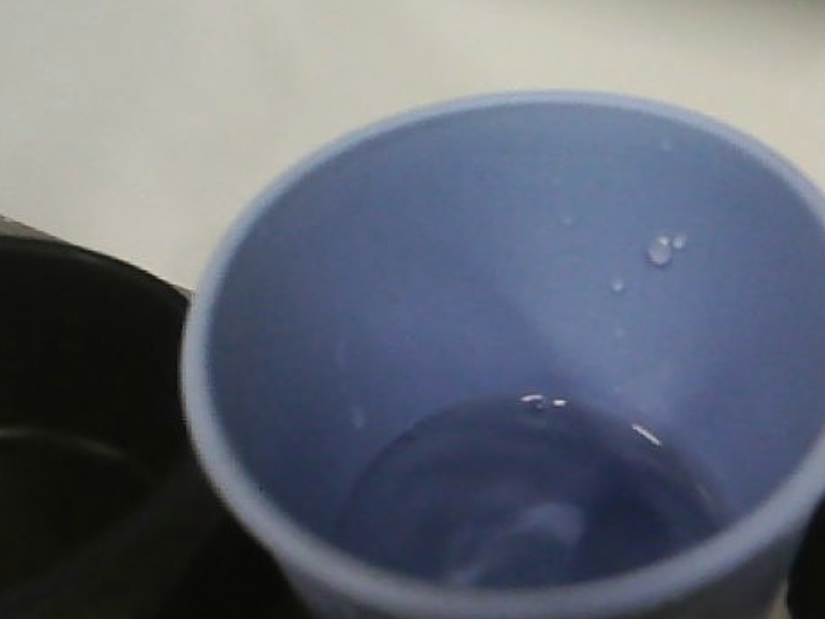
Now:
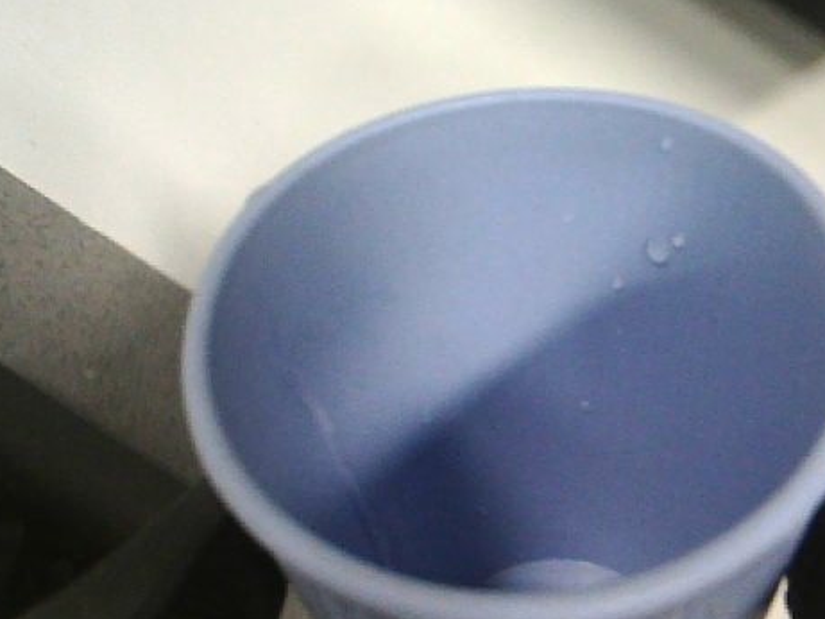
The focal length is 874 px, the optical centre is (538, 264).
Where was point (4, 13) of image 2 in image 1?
[211, 179]
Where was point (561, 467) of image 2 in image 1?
hidden
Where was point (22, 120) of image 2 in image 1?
hidden
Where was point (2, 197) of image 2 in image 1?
hidden
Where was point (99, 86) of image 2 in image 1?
hidden
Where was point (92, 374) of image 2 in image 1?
hidden
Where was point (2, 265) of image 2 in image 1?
hidden
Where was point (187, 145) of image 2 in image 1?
hidden
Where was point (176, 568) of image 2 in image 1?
on the gripper
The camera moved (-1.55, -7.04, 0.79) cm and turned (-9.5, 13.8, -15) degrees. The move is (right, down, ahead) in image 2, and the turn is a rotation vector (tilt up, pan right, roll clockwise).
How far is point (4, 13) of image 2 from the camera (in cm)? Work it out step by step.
In image 1: (211, 179)
Lens distortion: small
Without the rotation = (211, 179) rotated by (9.5, -13.8, 15) degrees = (-15, -120)
Disparity in y = -120 - 13 = -133 px
Pixels from centre = -120 - 264 = -384 px
Depth = (focal length · move down - pixels from centre · move ahead) / disparity = (874 · (-7.04) - (-384) · 0.79) / (-133) = (-6152.96 - (-303.36)) / (-133) = -5849.6 / (-133) = 44.0 cm
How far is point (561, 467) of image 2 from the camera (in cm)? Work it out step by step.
In image 1: hidden, so can't triangulate
Estimated depth ≈ 16.5 cm
